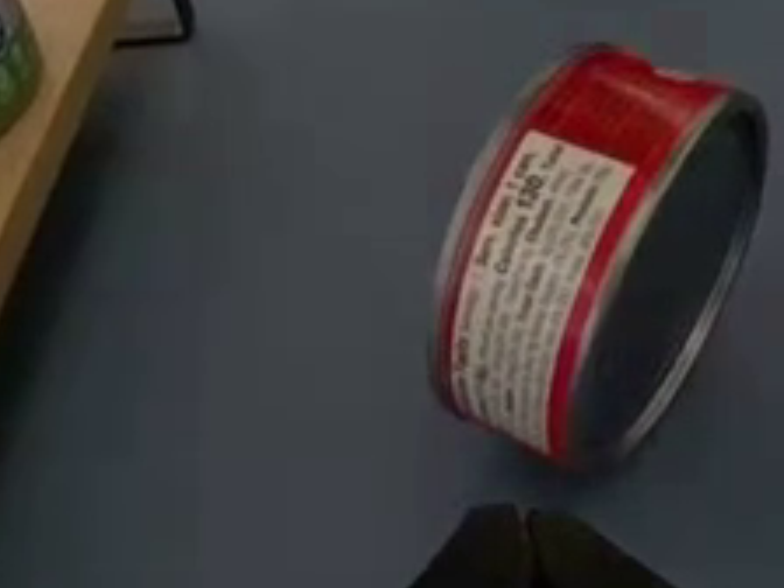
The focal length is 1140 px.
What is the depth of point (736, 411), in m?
0.27
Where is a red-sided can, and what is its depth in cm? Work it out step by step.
Position in the image: (600, 257)
Edge pixels: (511, 439), (668, 72)
Apparent span = √((668 - 511)² + (439 - 72)²) = 399 px
Real span ≈ 7.6 cm
Depth = focal length · real span / apparent span = 1140 · 7.6 / 399 = 21.7 cm
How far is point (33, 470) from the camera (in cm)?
27.7
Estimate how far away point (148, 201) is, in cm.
33.5
